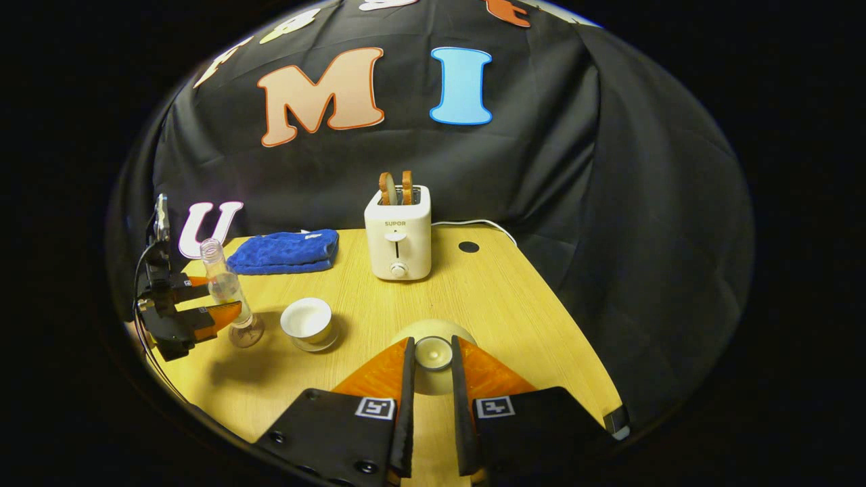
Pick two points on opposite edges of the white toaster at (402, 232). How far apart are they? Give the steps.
Actual size ~ 12.2 cm
Opposite edges: (366, 233), (430, 232)
Size in pixels = sqrt((430 - 366)**2 + (233 - 232)**2) = 64 px
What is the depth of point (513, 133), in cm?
49.5
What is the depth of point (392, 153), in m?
0.552
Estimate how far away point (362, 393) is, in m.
0.075
